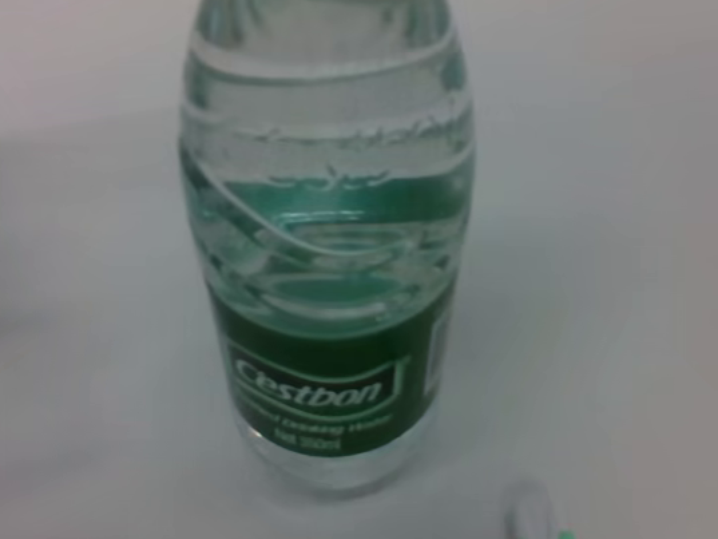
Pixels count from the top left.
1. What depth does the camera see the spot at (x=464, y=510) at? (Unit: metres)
Around 0.224 metres.
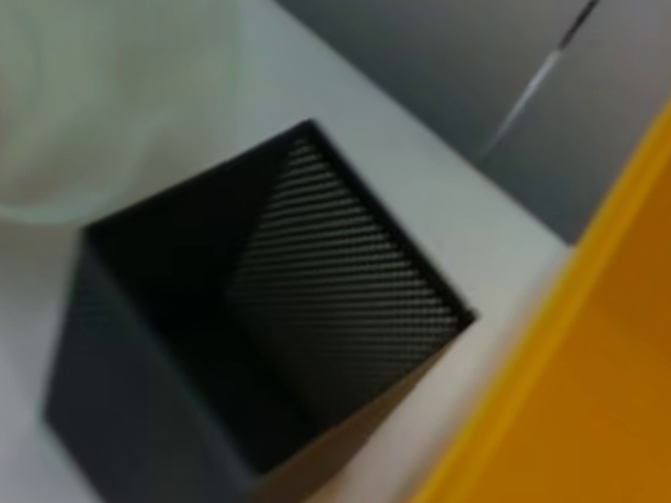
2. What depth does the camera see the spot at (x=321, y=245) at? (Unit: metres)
Around 0.296 metres.
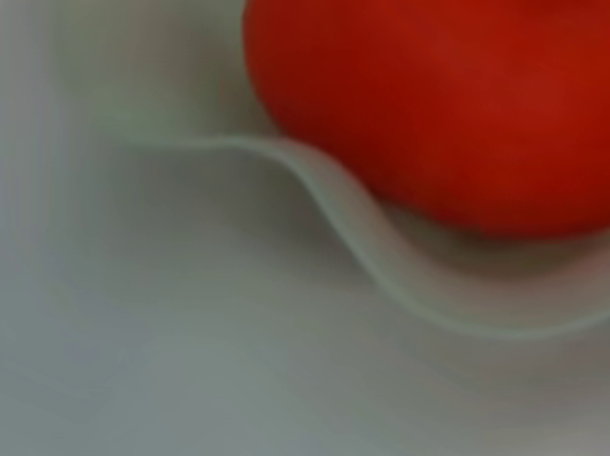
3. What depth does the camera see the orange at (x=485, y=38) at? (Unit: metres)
Around 0.198 metres.
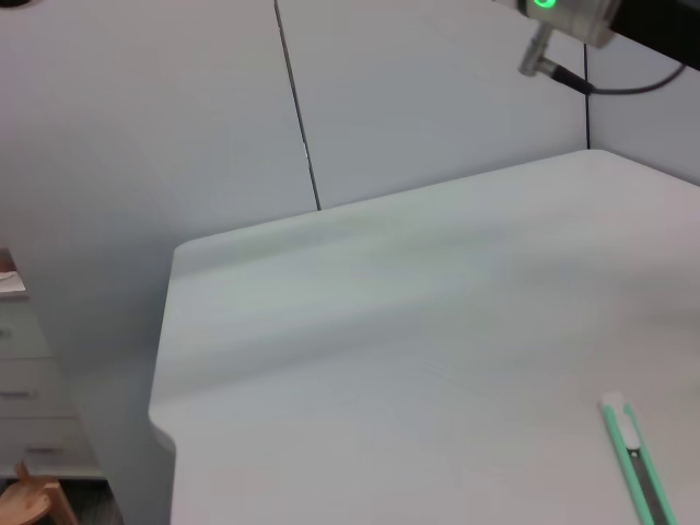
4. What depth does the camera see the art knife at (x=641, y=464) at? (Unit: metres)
Around 0.369 metres.
